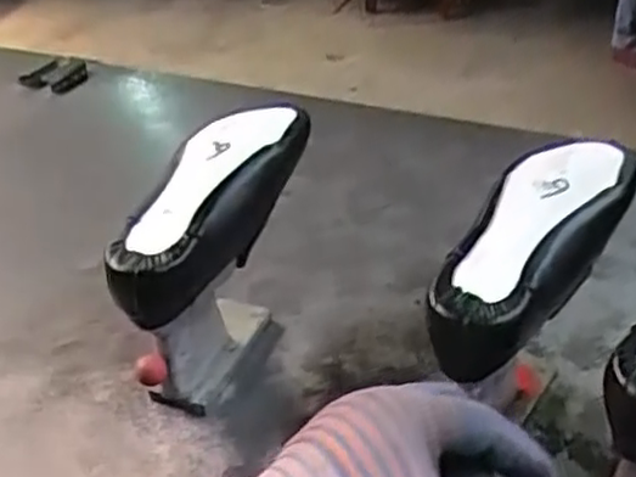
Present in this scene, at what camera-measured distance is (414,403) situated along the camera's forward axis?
325mm

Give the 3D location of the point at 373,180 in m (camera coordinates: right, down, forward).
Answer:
(0.076, -0.079, 1.112)

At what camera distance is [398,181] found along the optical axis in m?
1.130

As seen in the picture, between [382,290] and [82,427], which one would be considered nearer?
[82,427]

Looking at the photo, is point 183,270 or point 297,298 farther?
point 297,298

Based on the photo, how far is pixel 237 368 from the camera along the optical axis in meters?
0.786

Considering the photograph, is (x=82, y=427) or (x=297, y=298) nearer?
(x=82, y=427)

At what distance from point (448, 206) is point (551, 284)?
0.403 meters

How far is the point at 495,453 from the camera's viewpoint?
336mm

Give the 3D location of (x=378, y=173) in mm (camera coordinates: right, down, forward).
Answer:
(83, -89, 1118)

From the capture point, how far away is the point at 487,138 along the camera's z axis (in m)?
1.113

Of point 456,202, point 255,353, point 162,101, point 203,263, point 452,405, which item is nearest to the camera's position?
point 452,405

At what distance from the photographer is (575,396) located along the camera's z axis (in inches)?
29.16

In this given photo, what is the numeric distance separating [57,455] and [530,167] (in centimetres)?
49.1

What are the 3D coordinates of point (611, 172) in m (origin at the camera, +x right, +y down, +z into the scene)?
(0.247, -0.056, 0.690)

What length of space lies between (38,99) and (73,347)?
0.639 m

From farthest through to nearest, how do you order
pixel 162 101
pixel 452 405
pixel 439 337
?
pixel 162 101
pixel 439 337
pixel 452 405

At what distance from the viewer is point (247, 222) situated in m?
0.736

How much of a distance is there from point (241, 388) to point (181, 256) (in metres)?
0.184

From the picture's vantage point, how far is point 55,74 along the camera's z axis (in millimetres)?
1318

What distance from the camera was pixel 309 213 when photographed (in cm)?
101.6

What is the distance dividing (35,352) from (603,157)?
0.571 m

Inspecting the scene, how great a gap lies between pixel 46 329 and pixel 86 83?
0.582 metres
